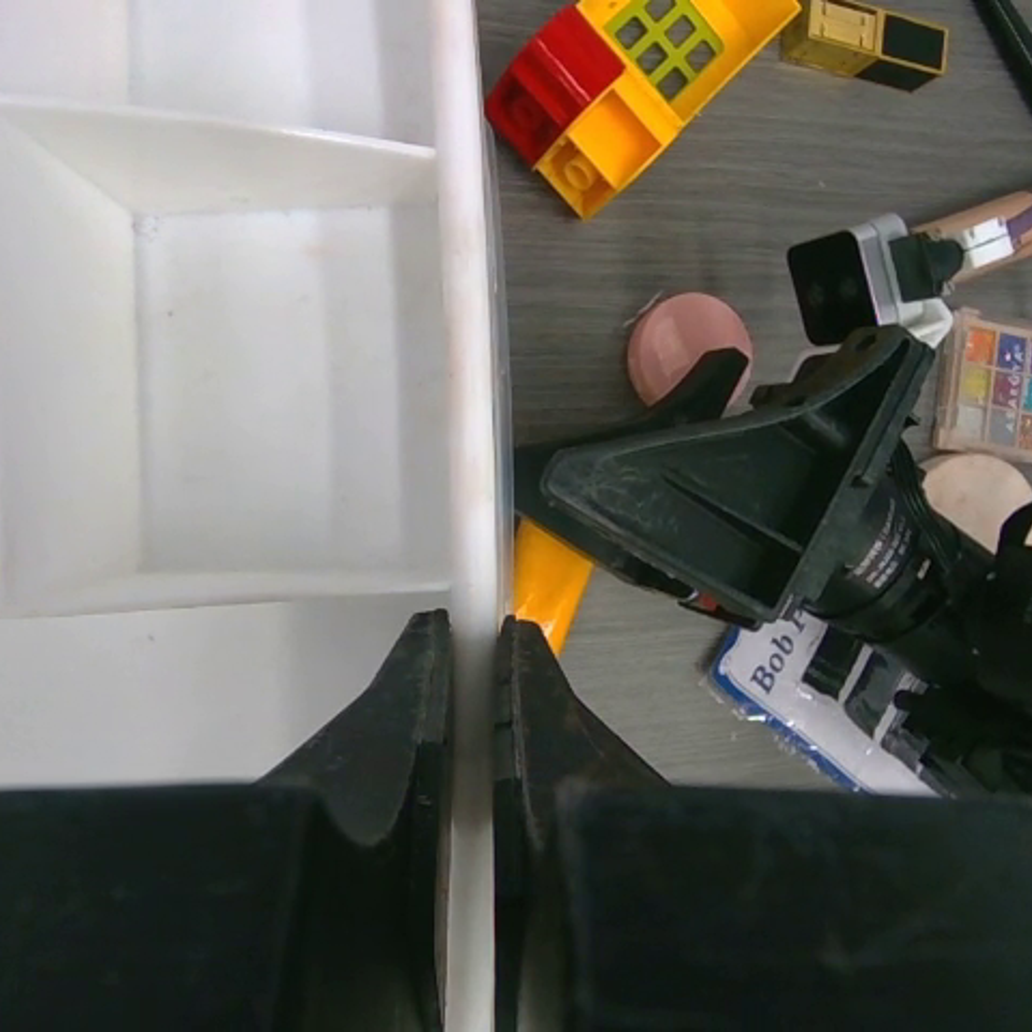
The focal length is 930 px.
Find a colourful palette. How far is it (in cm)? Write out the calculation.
Location: (1005, 355)
Edge pixels: (994, 455), (1016, 324)
Apparent span = √((1016 − 994)² + (455 − 324)²) = 133 px
Real span ≈ 6.8 cm
Distance from the camera = focal length × real span / apparent span = 930 × 6.8 / 133 = 47.5 cm
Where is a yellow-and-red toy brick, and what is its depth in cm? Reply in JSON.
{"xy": [613, 76], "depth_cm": 35.2}
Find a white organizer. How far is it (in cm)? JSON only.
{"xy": [93, 381], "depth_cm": 20.6}
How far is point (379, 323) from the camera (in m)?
0.215
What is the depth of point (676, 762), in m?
0.429
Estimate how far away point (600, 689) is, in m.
0.419
